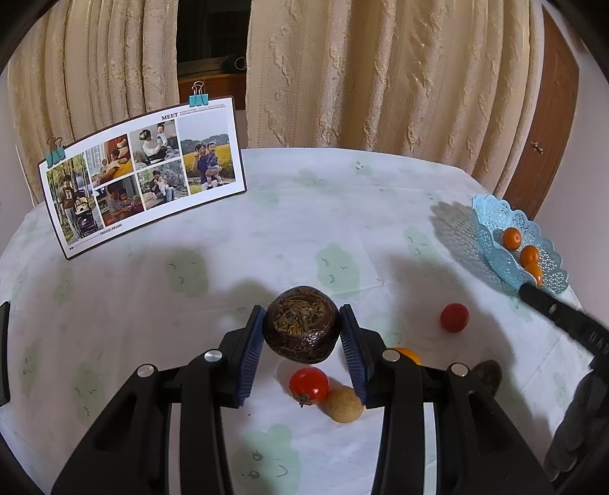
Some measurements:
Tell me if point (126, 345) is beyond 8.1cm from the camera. Yep
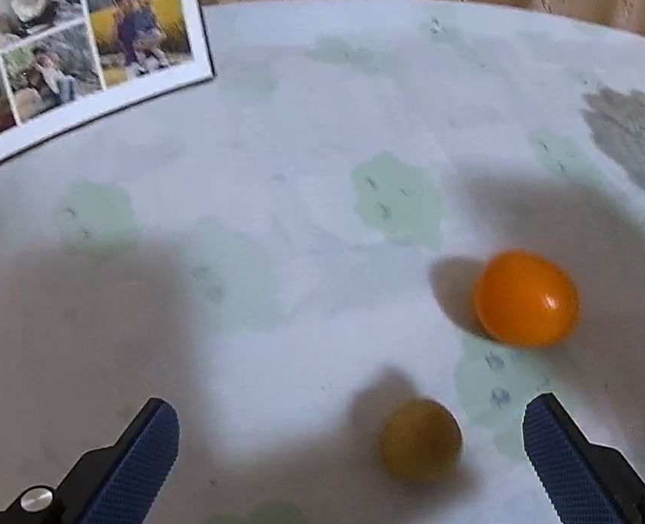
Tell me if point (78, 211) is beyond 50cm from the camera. Nope
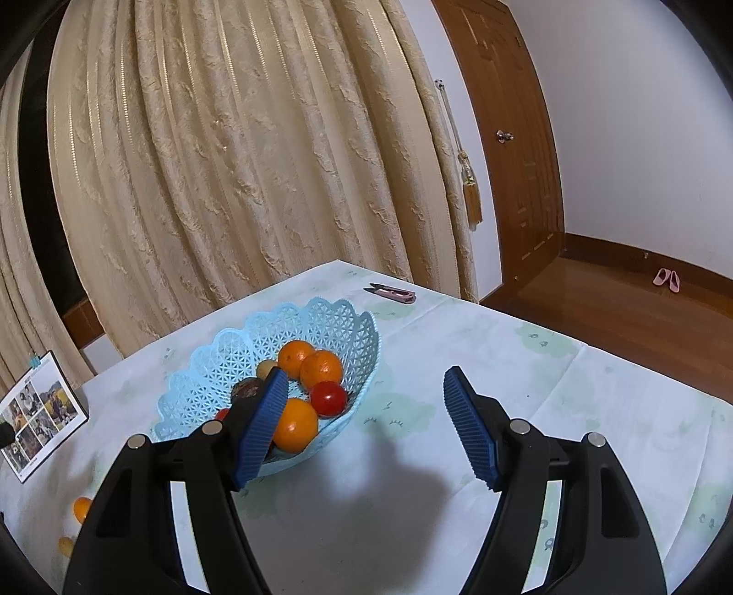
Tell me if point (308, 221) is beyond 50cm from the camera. Yep
